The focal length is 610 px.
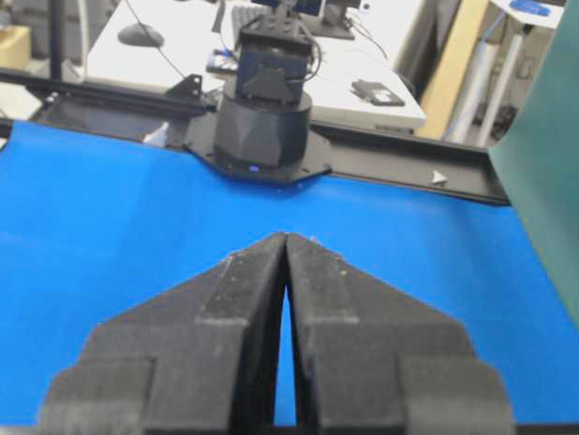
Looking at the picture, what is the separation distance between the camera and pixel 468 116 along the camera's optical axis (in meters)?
2.287

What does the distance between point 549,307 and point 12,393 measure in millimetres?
530

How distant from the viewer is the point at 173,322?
9.0 centimetres

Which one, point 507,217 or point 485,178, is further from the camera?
point 485,178

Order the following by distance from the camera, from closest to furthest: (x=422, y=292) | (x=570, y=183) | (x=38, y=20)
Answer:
(x=422, y=292) → (x=570, y=183) → (x=38, y=20)

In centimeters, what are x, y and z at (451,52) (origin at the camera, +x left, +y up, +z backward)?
(-55.0, 56.0, -208.2)

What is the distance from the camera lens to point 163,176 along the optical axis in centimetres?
73.3

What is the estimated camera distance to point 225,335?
0.281 feet

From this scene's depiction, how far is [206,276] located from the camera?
0.381ft

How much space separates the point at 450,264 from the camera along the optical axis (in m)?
0.689

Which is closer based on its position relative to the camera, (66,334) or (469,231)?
(66,334)

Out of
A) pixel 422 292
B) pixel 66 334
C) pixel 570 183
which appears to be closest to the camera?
pixel 66 334

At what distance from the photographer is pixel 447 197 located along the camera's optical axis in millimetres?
811

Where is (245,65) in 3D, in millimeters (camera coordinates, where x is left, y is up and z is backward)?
(54, 188, -753)

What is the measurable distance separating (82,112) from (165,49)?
0.365m

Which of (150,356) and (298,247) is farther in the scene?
(298,247)

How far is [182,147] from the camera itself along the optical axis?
2.599 ft

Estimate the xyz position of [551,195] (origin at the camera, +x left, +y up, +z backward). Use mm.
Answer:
(-323, 27, -752)

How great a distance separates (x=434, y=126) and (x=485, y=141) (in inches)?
7.44

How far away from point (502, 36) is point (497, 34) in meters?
0.022

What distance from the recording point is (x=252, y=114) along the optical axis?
74.6cm

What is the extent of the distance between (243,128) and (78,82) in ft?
1.029

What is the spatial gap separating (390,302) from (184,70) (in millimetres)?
1053
